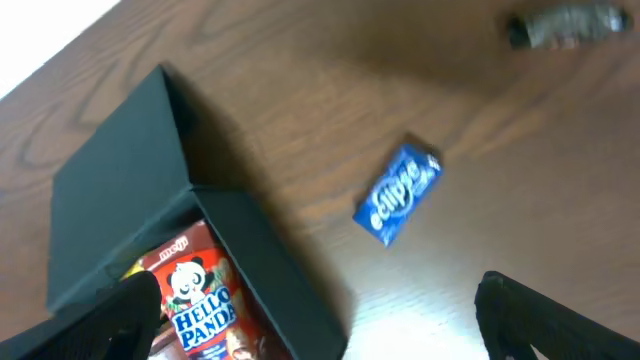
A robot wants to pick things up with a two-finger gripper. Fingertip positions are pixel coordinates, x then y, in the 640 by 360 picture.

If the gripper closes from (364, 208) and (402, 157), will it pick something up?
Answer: No

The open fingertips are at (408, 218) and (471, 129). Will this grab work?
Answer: No

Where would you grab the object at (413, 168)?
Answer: [[370, 174], [426, 213]]

